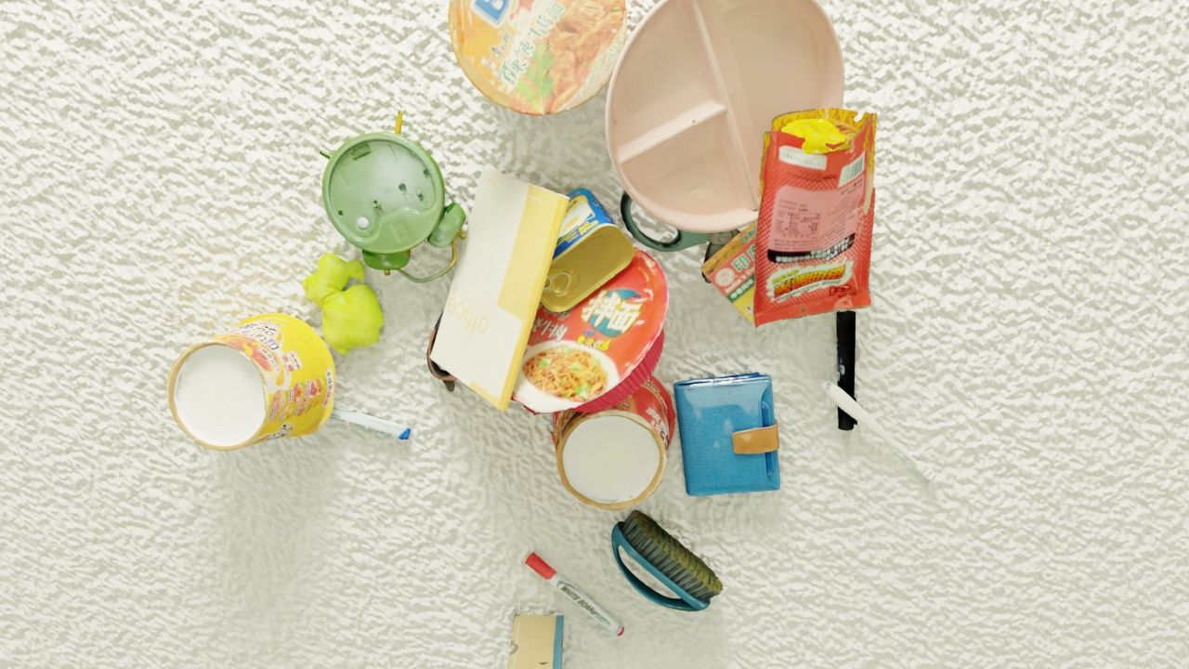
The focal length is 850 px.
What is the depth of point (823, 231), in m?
0.757
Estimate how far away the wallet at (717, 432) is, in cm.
91.7
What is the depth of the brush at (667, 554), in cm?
95.6
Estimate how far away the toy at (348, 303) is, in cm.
88.6
